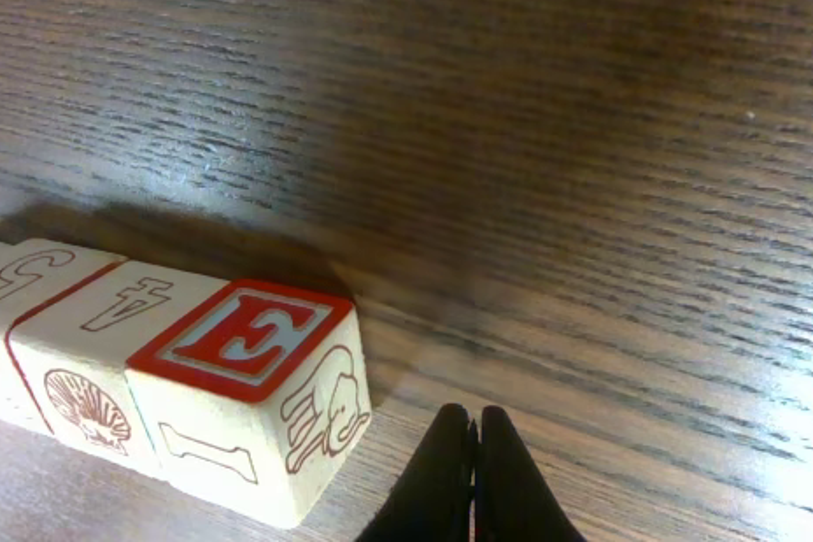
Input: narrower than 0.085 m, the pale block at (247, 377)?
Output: yes
